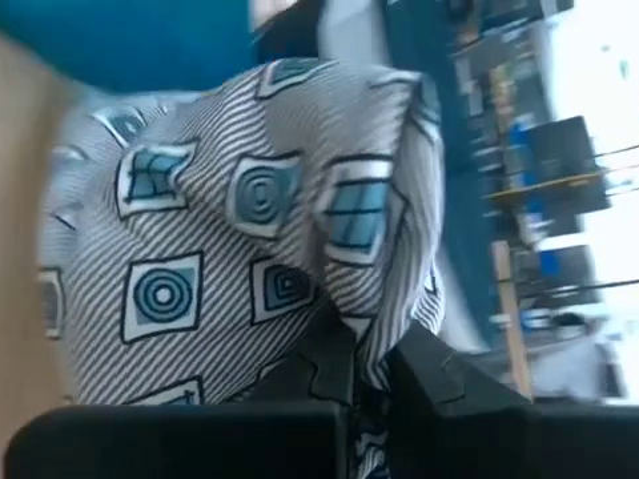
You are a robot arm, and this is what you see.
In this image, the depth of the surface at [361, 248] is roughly 3.2 inches.
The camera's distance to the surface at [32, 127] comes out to 6.9 inches.
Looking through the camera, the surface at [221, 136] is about 4.0 inches away.
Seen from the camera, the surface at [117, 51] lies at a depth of 6.7 inches.
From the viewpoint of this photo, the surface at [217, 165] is 3.9 inches away.
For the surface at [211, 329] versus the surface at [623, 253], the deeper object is the surface at [623, 253].
